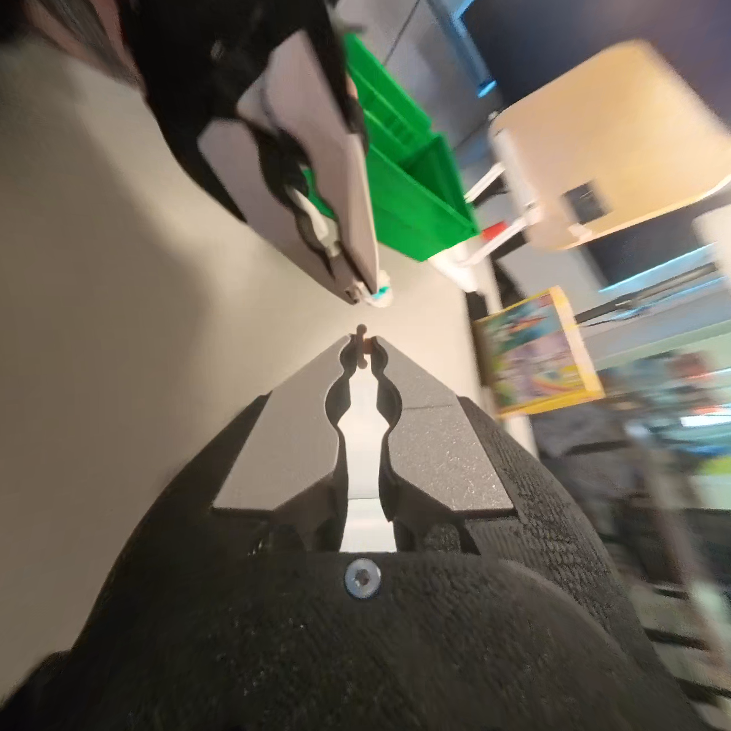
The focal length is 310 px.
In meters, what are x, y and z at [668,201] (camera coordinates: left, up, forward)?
(-0.400, 0.217, 0.404)

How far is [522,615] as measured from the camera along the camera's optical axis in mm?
46

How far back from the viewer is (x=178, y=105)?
13.8cm

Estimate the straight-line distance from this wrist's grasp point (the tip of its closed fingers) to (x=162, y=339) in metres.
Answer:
0.144

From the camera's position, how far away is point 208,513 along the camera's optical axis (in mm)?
64

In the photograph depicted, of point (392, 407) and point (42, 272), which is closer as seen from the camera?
point (392, 407)

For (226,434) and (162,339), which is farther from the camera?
(162,339)

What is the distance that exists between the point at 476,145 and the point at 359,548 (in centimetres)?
304.4

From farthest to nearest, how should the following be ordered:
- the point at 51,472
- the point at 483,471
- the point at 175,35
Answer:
the point at 51,472
the point at 175,35
the point at 483,471

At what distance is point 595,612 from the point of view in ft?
0.161

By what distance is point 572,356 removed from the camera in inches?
18.13

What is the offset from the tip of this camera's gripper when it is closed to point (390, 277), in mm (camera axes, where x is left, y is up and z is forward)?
(-36, 113, 287)

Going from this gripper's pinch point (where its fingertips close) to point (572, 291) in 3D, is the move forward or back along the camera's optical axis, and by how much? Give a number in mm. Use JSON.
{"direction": "forward", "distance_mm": 3789}

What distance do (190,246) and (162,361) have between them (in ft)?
0.330

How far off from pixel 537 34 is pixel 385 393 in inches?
63.92

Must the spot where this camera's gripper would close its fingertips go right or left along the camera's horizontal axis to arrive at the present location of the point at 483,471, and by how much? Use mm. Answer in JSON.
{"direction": "right", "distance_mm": 28}

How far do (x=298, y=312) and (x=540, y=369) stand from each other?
0.398 meters

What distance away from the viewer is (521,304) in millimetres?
548

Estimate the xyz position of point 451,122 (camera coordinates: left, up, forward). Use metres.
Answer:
(-0.710, 2.002, 2.526)

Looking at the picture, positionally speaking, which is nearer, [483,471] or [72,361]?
[483,471]

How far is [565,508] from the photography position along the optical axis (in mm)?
64

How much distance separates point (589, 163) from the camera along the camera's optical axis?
0.474 meters

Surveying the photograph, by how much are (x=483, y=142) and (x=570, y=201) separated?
98.80 inches

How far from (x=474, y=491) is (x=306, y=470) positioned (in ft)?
0.127

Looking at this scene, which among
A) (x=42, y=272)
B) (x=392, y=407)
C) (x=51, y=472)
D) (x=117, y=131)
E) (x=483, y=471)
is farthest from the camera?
(x=117, y=131)

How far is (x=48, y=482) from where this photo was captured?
5.79 inches

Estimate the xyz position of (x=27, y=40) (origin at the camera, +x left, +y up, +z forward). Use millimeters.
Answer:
(233, 224, 212)
